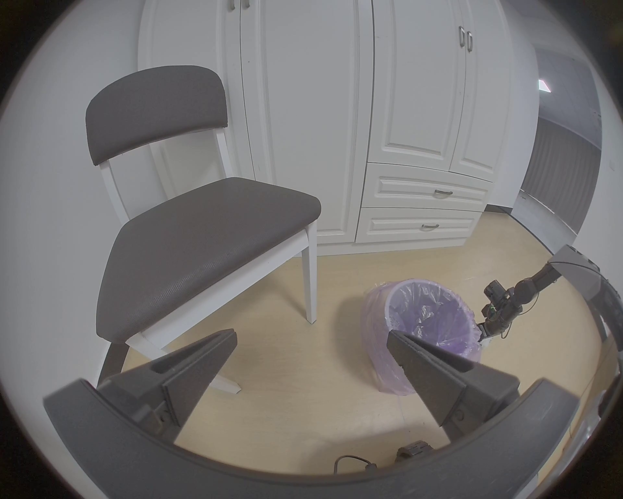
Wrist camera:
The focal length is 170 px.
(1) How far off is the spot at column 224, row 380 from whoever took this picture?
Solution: 0.321m.
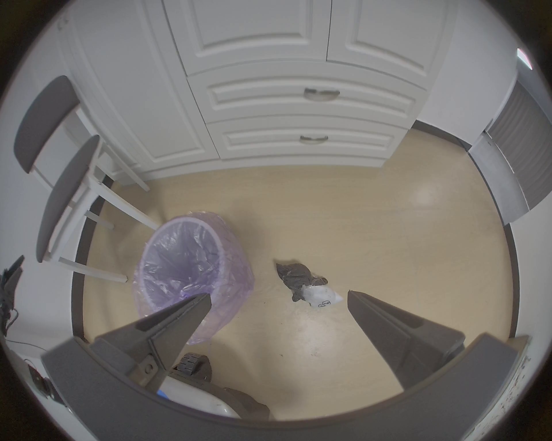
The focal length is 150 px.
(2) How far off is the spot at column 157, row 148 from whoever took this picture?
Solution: 0.511m.
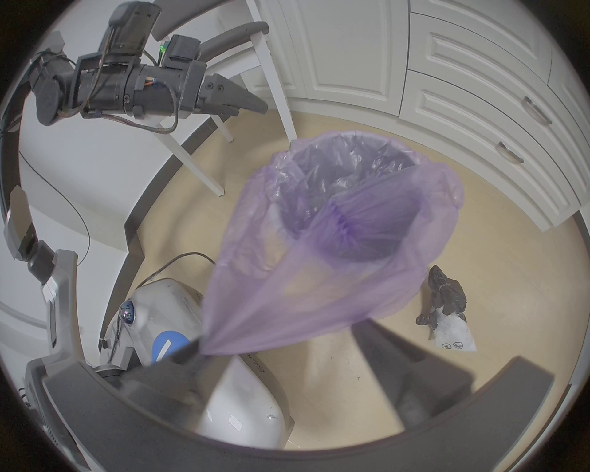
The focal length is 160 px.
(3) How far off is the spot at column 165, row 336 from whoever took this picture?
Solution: 0.165m.
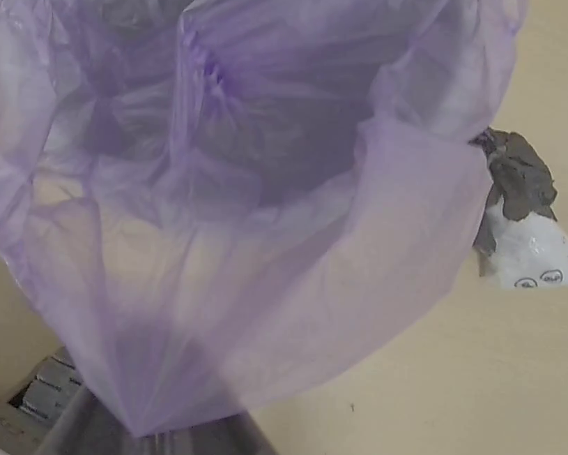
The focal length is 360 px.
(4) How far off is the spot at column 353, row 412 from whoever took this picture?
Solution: 0.406m.
